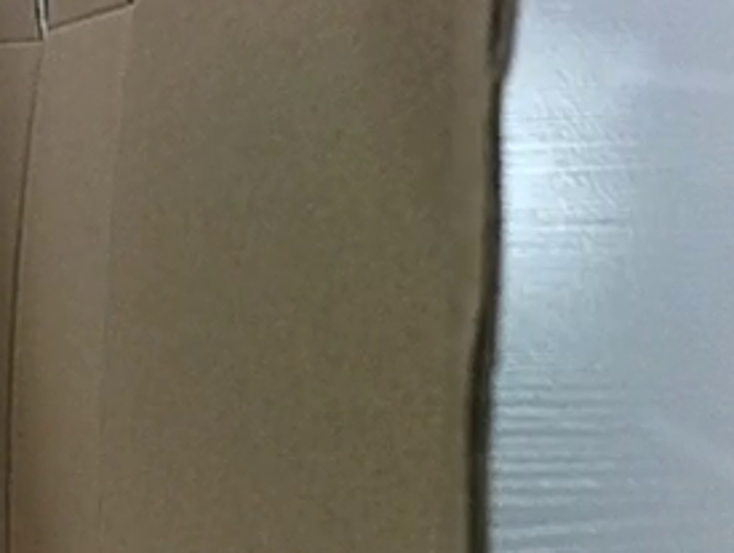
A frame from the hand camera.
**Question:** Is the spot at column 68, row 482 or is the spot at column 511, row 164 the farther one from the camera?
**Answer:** The spot at column 511, row 164

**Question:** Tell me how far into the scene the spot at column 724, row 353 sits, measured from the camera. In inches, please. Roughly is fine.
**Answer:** Roughly 12 inches

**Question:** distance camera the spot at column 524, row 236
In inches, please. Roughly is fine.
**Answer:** Roughly 13 inches

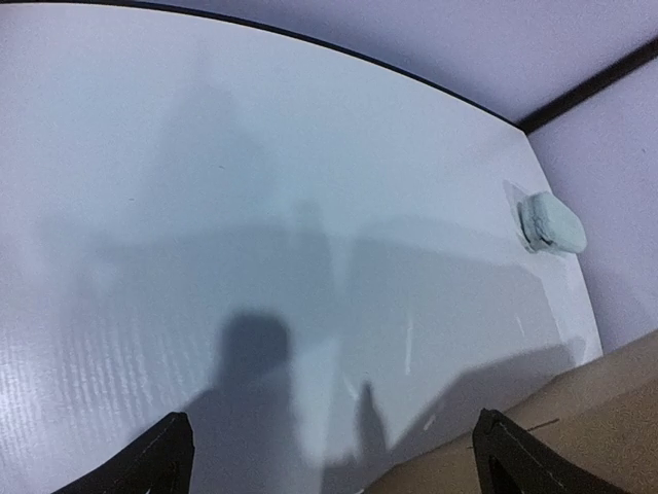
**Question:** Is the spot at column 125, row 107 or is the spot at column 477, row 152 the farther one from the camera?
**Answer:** The spot at column 477, row 152

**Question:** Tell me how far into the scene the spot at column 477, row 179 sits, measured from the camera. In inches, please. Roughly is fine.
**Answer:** Roughly 16 inches

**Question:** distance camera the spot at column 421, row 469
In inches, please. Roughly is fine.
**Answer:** Roughly 7 inches

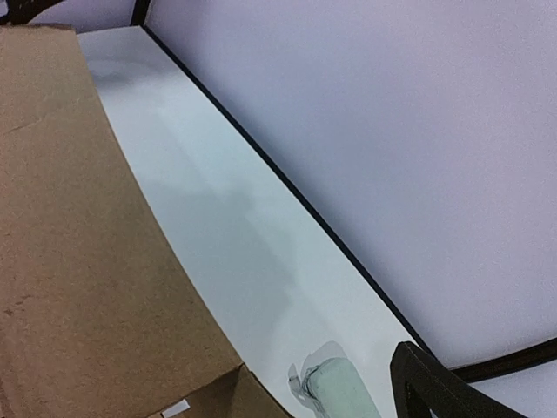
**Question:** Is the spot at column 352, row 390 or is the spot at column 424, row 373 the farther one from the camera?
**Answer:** The spot at column 352, row 390

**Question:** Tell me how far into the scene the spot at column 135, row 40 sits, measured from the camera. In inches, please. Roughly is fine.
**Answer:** Roughly 23 inches

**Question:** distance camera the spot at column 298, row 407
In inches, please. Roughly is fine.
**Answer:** Roughly 14 inches

